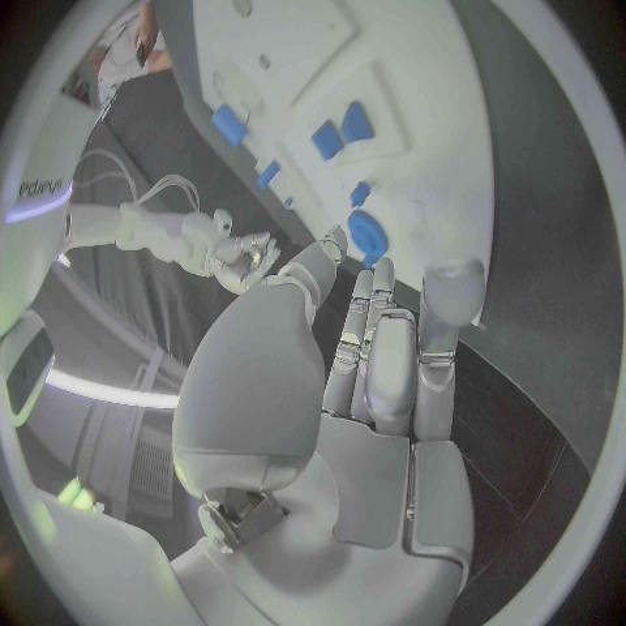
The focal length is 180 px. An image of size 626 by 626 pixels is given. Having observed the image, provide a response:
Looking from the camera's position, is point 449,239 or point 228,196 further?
point 228,196

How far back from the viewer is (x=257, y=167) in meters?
0.335

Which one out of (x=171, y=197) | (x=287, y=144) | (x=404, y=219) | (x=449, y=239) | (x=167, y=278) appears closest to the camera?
(x=449, y=239)

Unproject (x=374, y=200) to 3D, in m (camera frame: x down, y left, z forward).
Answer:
(-0.093, -0.059, 0.160)

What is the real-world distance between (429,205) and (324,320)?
0.914 m

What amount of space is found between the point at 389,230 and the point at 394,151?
86mm

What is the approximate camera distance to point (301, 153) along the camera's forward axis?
0.613 ft

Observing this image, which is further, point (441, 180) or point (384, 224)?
point (384, 224)

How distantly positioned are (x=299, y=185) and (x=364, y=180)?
0.143 meters

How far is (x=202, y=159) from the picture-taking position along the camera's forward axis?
0.855 metres

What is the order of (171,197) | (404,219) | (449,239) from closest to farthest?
1. (449,239)
2. (404,219)
3. (171,197)

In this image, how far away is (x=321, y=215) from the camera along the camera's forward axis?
11.18 inches

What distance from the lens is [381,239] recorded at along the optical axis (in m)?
0.185

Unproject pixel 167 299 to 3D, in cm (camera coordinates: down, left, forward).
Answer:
(-9.8, 118.7, 111.6)

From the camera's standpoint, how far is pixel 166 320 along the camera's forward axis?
116.6 cm

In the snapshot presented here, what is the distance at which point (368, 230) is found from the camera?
0.607 ft

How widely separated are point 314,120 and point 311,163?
6.6 centimetres

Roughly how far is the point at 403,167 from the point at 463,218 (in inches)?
2.13

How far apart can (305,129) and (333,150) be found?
5.6cm

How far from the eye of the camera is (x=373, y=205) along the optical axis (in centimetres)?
16.8

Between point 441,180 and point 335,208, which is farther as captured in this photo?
point 335,208

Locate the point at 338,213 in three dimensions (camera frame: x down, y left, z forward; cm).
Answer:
(-11.5, -3.1, 23.6)

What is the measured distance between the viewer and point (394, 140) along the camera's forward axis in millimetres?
90
